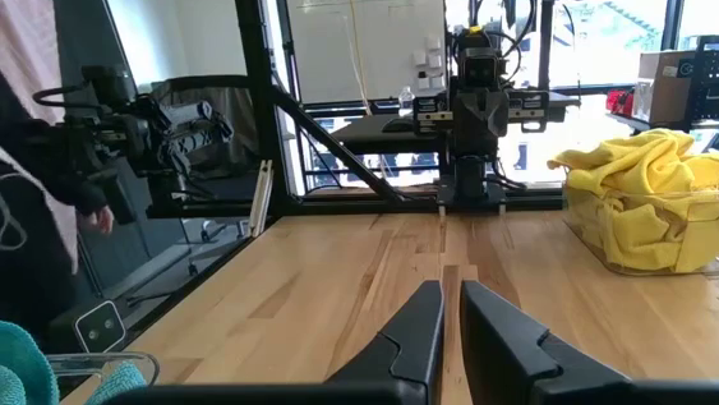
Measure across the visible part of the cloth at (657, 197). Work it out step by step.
True size ~ 18.5 cm
Endpoints: (641, 134), (676, 272)
Size in the image = sqrt((676 - 641)**2 + (272 - 134)**2) = 142 px
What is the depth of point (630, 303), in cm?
44.4
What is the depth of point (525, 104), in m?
0.566
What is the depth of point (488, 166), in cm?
77.8
